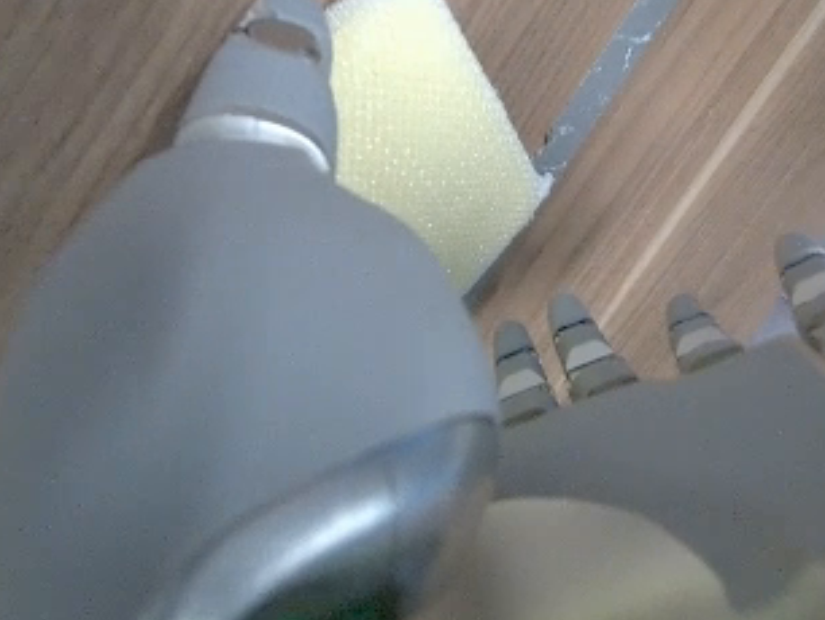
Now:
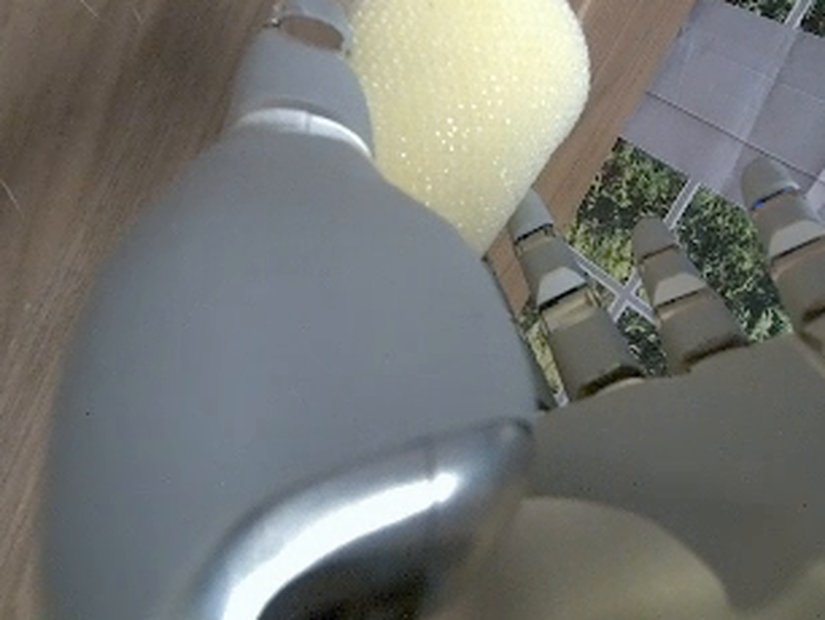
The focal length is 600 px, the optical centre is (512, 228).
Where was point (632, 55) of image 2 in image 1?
[762, 254]
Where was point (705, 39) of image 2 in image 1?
out of view
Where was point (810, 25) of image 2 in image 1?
out of view
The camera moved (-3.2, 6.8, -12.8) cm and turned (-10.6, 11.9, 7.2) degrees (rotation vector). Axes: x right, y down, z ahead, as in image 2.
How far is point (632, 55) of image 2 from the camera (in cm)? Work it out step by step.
Match in image 1: (762, 254)
Lens distortion: small, but non-square pixels can throw off triangulation
Depth by eye ≈ 53.3 cm
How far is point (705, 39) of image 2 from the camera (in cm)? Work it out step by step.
Match in image 1: out of view, so can't triangulate
Depth by eye ≈ 57.5 cm
